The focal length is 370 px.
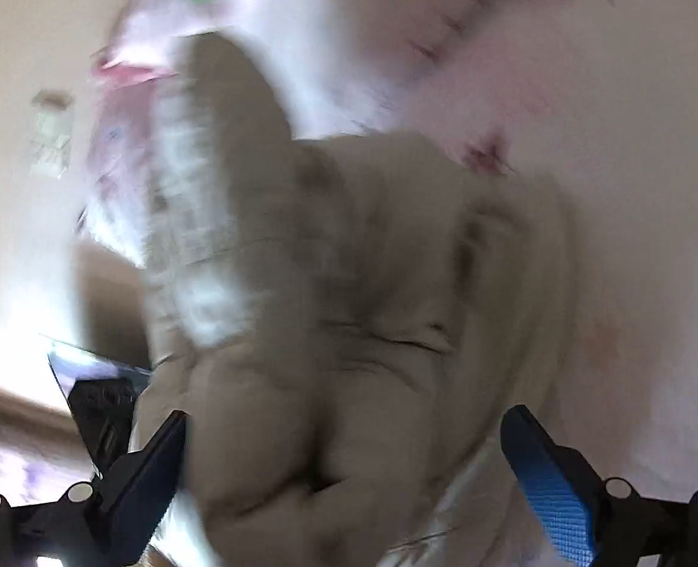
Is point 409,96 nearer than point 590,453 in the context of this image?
No

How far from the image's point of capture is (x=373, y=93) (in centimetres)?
32.1

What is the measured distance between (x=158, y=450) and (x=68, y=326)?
1198 mm

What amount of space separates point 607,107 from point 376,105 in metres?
0.238

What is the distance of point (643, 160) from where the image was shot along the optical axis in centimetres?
10.8

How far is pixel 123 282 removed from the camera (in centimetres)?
87.0

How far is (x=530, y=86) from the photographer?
0.169 metres

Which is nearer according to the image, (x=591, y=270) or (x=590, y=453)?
(x=590, y=453)

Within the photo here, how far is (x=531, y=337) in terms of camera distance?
0.135 meters

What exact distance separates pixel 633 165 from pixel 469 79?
0.141 metres

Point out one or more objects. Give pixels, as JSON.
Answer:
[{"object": "window", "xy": [6, 475]}, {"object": "jacket", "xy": [326, 336]}]

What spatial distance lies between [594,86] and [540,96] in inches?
1.34

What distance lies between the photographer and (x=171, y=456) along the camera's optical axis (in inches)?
3.46

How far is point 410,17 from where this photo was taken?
0.256 metres

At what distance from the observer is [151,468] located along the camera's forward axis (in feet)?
0.251

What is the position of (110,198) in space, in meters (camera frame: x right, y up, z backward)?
(-0.388, 0.146, -0.510)

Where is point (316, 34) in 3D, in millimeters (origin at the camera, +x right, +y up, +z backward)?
(-28, 222, -277)

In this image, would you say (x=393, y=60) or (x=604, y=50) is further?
(x=393, y=60)
